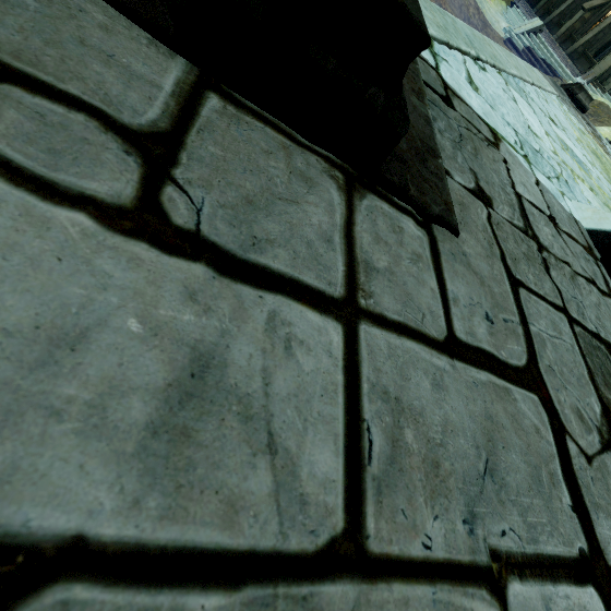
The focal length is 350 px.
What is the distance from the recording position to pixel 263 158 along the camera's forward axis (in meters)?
1.01

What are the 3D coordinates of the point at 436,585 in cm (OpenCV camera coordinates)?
(27, 57, 71)

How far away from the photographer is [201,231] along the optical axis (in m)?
0.77

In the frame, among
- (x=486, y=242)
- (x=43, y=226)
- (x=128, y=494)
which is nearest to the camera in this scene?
(x=128, y=494)

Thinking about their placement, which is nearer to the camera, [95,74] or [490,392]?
[95,74]

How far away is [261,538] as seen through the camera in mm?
561

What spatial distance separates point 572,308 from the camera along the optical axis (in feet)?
6.70

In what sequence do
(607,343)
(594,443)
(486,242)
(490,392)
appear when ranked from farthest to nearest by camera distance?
1. (607,343)
2. (486,242)
3. (594,443)
4. (490,392)

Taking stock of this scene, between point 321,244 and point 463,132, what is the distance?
6.38ft

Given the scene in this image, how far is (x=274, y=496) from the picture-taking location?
604mm

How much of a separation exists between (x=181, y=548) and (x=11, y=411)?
0.99 ft

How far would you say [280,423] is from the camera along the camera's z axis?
0.67 meters

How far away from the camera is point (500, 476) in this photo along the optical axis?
3.28 feet

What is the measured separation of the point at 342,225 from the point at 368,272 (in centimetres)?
17

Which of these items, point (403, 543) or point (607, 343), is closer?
point (403, 543)

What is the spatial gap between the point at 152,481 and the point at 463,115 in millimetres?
2983

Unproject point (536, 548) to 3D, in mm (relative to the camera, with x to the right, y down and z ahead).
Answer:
(620, 654, 942)

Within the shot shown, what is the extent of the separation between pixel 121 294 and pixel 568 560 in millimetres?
1357

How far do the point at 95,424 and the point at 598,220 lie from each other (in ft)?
13.9

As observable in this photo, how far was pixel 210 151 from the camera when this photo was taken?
908mm

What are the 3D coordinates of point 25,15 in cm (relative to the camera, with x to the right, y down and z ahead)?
(-61, -63, 76)

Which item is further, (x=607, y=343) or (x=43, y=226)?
(x=607, y=343)

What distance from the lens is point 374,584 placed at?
0.64 meters
